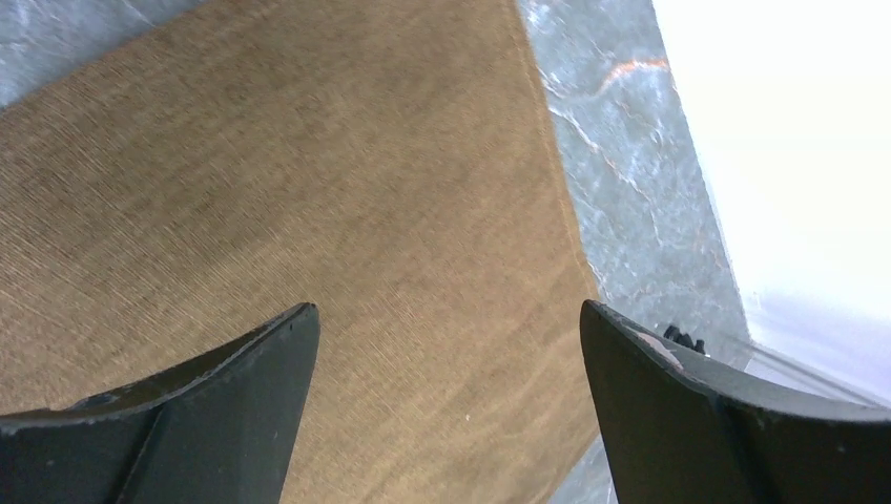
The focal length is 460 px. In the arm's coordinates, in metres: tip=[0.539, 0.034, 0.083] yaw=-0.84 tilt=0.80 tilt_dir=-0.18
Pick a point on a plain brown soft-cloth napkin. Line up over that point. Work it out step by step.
Plain brown soft-cloth napkin: pixel (295, 154)
Where the gripper would land: (350, 248)
Error right in the image ~ -0.018 m
Error up in the image ~ 0.043 m
Image right, in the arm's axes = (cos(yaw), sin(yaw)) = (cos(-0.84), sin(-0.84)) = (0.667, -0.745)
Image up, in the arm's axes = (-sin(yaw), cos(yaw)) = (0.745, 0.667)
Move = error right * image right + error up * image up = -0.018 * (0.667, -0.745) + 0.043 * (0.745, 0.667) = (0.020, 0.042) m
Target = tip + move = (0.539, 0.034) + (0.020, 0.042) = (0.559, 0.076) m
Length of the move = sqrt(0.020**2 + 0.042**2) = 0.047 m
Lined up already (within 0.02 m)? 0.047 >= 0.02, so no
